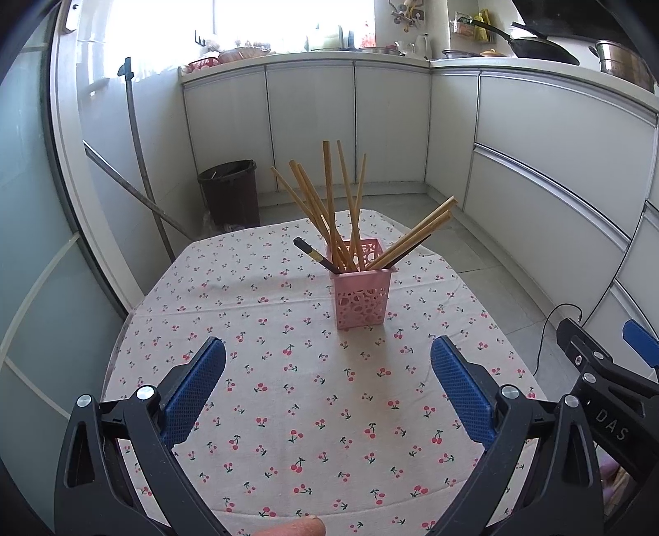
the spot at (265, 265) vs the spot at (202, 201) nearer = spot at (265, 265)
3D dist the spot at (202, 201) to the spot at (265, 265) (mm) = 909
the spot at (441, 240)–the spot at (399, 85) distance (mm) = 781
closest to lens, the spot at (489, 336) or the spot at (441, 240) = spot at (489, 336)
the spot at (449, 149) range from camera (mm) = 1000
distance from camera to the spot at (399, 85) (mm) = 958
